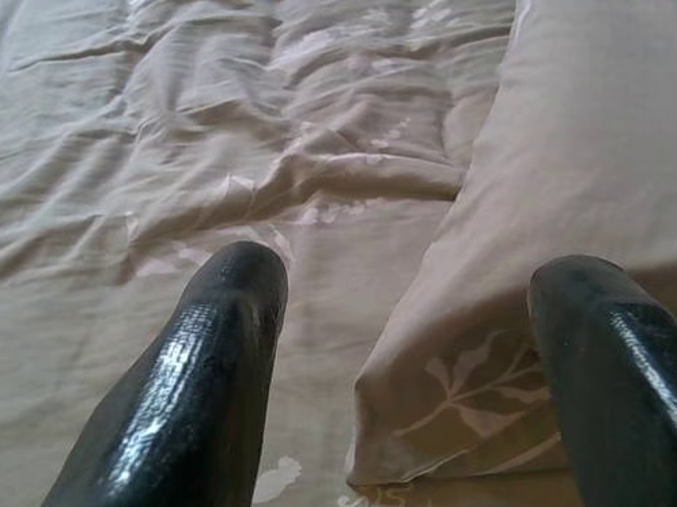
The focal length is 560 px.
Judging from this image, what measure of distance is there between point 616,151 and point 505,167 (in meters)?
0.056

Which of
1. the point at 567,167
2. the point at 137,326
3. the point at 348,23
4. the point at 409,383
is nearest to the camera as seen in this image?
the point at 567,167

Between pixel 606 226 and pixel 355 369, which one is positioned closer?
pixel 606 226

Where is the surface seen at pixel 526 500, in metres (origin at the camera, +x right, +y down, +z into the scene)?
(0.098, 0.130, 0.278)

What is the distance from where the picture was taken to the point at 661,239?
22.3cm

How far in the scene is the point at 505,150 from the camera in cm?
29.7

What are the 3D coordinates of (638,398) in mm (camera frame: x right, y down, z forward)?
(37, 18, 64)

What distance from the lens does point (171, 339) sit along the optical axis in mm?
68

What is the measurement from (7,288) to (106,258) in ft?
0.239

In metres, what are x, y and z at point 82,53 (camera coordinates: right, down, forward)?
(-0.259, -0.203, 0.559)

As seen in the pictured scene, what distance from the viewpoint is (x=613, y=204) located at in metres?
0.238

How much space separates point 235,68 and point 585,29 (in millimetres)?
315

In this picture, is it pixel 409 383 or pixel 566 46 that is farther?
pixel 566 46

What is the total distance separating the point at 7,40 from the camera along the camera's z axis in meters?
0.589

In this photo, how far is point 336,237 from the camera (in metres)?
0.394

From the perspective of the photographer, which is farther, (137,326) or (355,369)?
(137,326)

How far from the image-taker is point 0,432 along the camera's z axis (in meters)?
0.345

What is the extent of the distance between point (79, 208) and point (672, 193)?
0.411m

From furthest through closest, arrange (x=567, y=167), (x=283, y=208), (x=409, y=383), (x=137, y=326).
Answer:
(x=283, y=208) > (x=137, y=326) > (x=409, y=383) > (x=567, y=167)

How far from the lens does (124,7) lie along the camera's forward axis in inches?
23.41

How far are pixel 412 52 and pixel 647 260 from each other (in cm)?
34.6

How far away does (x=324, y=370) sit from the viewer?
1.107 feet

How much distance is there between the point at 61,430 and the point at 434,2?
19.33 inches
